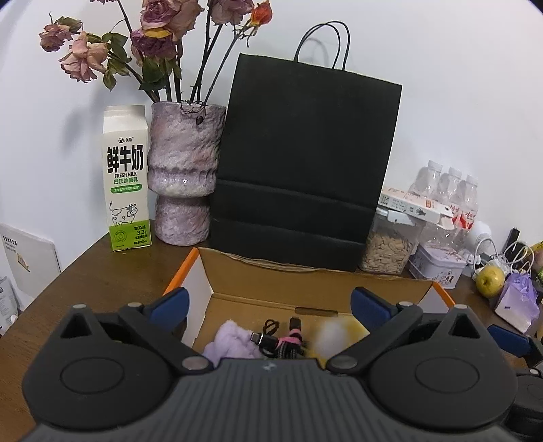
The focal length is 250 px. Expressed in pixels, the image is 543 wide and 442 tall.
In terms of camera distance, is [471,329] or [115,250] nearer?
[471,329]

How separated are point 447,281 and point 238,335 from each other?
42.8cm

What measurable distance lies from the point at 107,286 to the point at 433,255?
1.781 feet

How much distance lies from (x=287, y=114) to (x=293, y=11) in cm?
24.3

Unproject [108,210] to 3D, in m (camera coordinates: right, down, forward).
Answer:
(-0.250, -0.025, 0.334)

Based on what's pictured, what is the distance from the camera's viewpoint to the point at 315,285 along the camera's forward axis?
0.990 ft

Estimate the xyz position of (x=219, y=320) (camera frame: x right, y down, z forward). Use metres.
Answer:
(-0.059, 0.110, 0.279)

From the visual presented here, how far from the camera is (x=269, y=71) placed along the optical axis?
0.317 meters

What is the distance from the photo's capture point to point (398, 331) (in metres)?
0.073

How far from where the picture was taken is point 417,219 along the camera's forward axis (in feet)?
1.230

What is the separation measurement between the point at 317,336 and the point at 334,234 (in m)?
0.172

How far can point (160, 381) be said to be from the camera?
0.049 m

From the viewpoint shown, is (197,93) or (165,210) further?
(165,210)

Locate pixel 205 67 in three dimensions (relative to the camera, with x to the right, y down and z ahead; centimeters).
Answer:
(-12.1, -29.6, 39.6)

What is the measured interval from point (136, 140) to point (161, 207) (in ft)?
0.411

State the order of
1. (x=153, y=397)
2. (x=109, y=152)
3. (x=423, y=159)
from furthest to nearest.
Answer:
(x=423, y=159) > (x=109, y=152) > (x=153, y=397)

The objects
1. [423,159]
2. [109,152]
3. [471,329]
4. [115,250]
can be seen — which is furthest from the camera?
[423,159]

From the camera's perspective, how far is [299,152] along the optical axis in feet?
1.169

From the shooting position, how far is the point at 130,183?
341mm

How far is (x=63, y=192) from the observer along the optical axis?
1.660 ft

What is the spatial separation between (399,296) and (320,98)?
29.8 cm

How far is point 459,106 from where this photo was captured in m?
0.390
